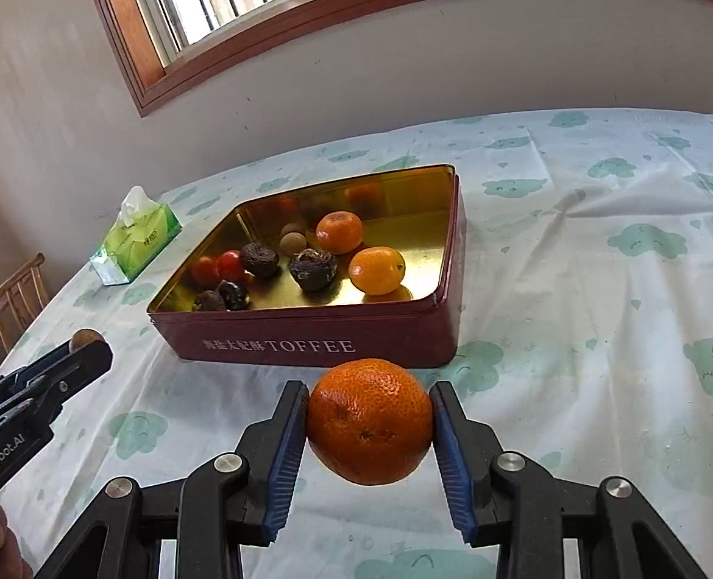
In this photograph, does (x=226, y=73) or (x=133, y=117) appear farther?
(x=133, y=117)

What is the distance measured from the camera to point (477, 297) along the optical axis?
9.54 inches

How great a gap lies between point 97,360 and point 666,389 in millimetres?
297

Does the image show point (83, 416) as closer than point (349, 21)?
Yes

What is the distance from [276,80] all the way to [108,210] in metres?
0.932

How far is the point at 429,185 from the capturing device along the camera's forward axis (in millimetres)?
321

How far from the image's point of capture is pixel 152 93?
2.609 ft

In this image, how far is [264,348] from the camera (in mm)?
241

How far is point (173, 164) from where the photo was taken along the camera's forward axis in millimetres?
950

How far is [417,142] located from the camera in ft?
1.706

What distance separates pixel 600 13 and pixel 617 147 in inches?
12.98

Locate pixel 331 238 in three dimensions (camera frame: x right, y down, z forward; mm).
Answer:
(-22, -43, 319)

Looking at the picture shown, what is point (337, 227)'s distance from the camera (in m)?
0.317

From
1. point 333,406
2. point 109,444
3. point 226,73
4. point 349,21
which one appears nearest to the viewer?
point 333,406

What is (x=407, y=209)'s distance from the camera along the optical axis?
344mm

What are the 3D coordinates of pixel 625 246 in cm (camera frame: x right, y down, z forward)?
(20.1, -3.3, 22.8)

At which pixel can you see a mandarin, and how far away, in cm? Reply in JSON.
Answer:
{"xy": [370, 421], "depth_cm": 9.8}

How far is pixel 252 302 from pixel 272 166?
0.398m
